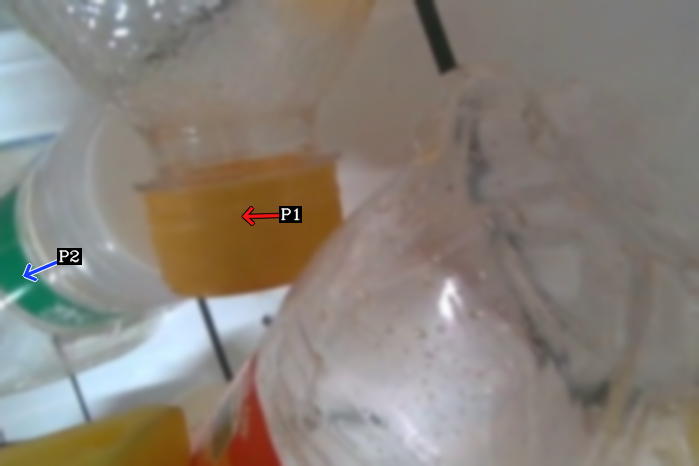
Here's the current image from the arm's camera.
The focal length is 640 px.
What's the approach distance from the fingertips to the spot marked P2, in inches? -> 1.4 in.
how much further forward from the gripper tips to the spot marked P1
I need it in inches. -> 0.3 in.
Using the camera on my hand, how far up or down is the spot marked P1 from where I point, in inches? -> 1.2 in up.
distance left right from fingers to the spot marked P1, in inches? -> 1.0 in to the left.
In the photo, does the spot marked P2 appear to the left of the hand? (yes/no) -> Yes.
